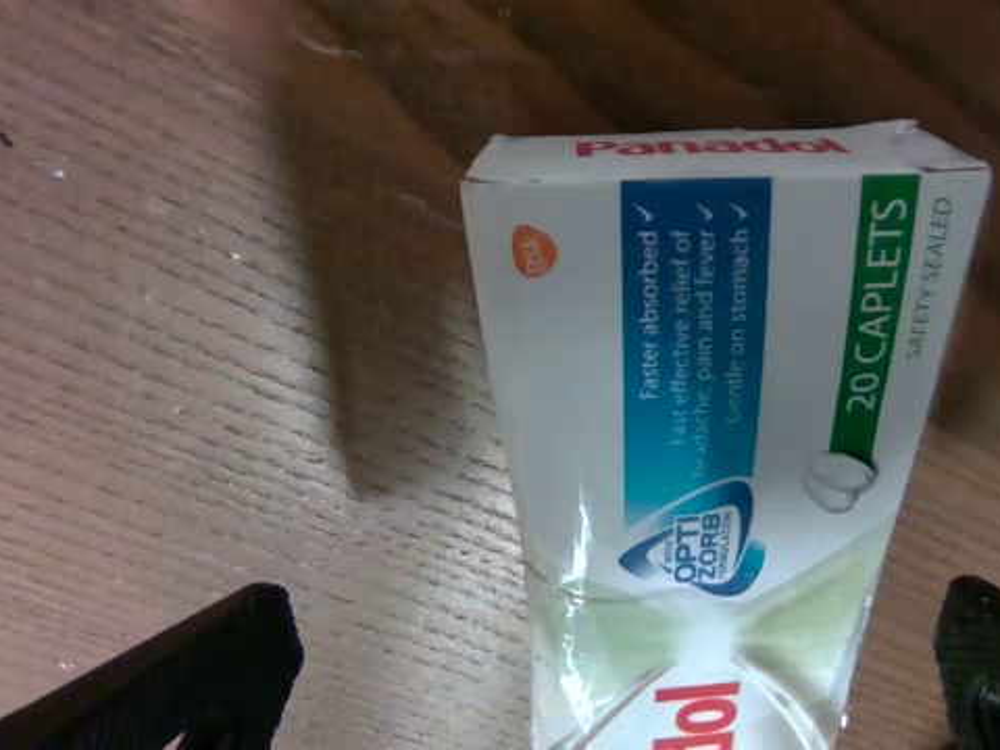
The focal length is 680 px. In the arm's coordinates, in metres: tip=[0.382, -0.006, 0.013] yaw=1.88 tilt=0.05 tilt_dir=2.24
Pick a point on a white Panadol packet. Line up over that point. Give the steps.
White Panadol packet: at (723, 269)
Going straight down, the gripper lands at: (596, 616)
Error right in the picture ≈ 0.012 m
Error up in the picture ≈ 0.053 m
Picture right, in the arm's axes = (cos(yaw), sin(yaw)) = (cos(1.88), sin(1.88)) = (-0.304, 0.953)
Picture up, in the arm's axes = (-sin(yaw), cos(yaw)) = (-0.953, -0.304)
Move = error right * picture right + error up * picture up = 0.012 * (-0.304, 0.953) + 0.053 * (-0.953, -0.304) = (-0.054, -0.005) m
Target = tip + move = (0.382, -0.006) + (-0.054, -0.005) = (0.328, -0.011) m
Length of the move = sqrt((-0.054)^2 + (-0.005)^2) = 0.054 m
Lined up already (within 0.02 m)? 0.054 >= 0.02, so no
